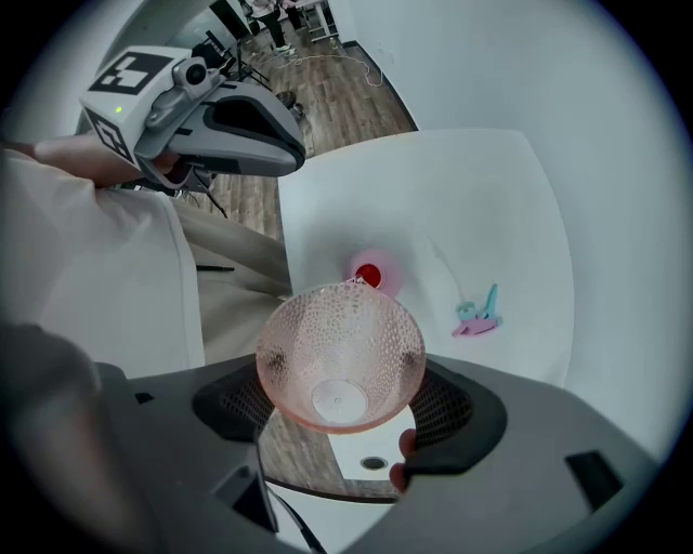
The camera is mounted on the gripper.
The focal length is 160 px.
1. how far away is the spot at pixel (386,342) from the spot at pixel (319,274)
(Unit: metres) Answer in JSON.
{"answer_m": 0.234}
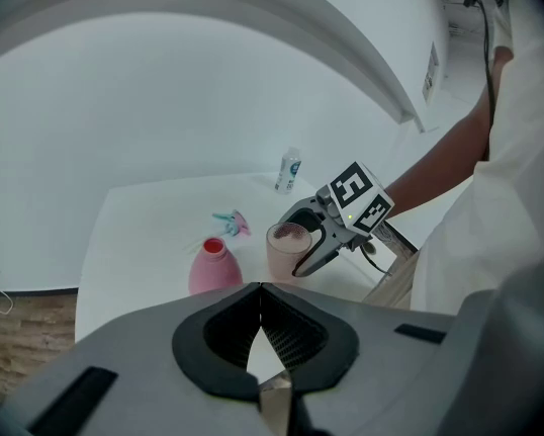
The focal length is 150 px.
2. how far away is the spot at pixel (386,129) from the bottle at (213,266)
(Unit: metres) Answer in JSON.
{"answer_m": 1.714}
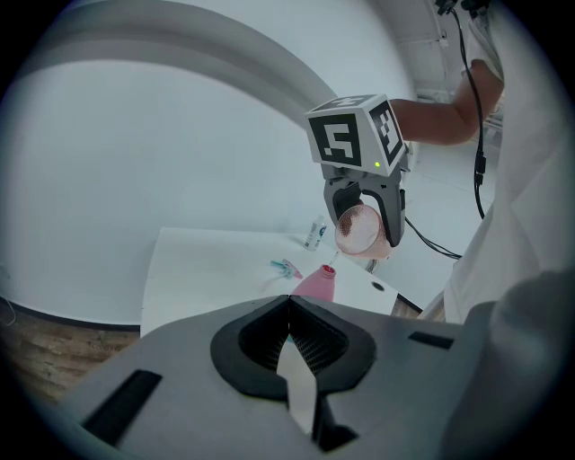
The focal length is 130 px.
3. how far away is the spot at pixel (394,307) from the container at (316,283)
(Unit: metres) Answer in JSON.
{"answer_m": 2.378}
